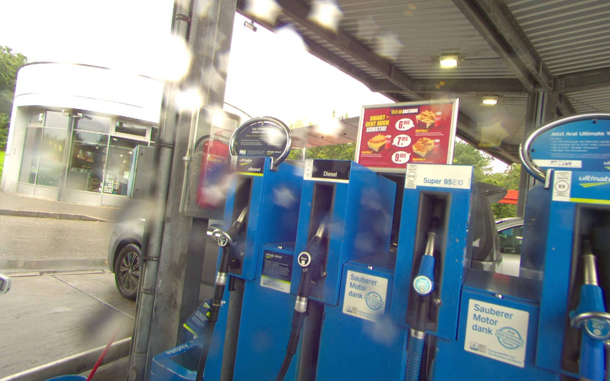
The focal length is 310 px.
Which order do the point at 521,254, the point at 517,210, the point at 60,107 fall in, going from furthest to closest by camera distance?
the point at 60,107 → the point at 521,254 → the point at 517,210

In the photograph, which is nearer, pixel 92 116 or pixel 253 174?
pixel 253 174

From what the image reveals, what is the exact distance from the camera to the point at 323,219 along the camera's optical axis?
1825 millimetres

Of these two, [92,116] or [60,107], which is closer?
[60,107]

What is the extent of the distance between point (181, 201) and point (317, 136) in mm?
13192

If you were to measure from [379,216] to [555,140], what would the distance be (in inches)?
310

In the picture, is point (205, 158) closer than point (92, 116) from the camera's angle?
Yes

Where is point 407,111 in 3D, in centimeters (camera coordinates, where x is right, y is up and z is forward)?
(45, 38, 141)

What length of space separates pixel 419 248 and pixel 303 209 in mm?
1105

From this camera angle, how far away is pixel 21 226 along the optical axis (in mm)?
7505

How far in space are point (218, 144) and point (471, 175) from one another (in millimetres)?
1359

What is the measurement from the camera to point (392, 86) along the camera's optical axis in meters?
1.38

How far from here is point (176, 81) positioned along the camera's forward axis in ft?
6.52

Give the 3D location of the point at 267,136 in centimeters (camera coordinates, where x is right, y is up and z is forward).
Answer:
(-18, 28, 143)

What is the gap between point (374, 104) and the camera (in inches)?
50.6

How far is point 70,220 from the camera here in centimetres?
923

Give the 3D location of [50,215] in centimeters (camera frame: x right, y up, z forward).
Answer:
(-745, -47, 913)

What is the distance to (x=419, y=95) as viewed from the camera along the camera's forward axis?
1.41 m

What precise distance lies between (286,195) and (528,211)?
41.8 inches

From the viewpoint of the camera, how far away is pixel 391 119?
128 centimetres

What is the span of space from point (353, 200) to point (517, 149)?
15740 mm

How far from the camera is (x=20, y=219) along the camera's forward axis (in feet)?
27.8

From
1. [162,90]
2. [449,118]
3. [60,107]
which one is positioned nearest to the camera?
[449,118]
